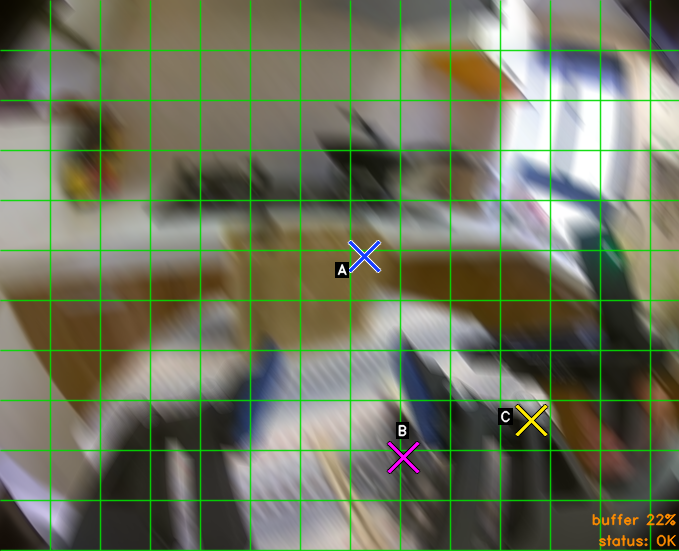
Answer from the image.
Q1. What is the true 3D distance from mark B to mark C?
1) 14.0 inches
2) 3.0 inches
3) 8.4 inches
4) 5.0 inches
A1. 3

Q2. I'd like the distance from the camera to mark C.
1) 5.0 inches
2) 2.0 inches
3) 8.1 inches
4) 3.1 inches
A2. 2

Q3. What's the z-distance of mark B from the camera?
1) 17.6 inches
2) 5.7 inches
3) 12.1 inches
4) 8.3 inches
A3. 4

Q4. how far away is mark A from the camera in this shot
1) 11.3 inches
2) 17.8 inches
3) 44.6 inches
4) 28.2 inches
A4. 1

